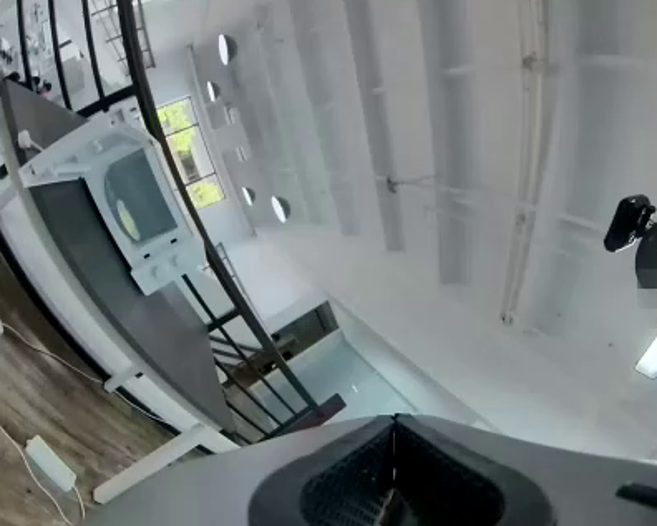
The camera's distance to the surface at (523,327) is greater than its distance to the surface at (184,409) by 1.67 metres.
The surface at (184,409) and the surface at (511,340) are 3.31 metres apart.
Measured from the camera, the surface at (548,284) is 1.99 metres away.
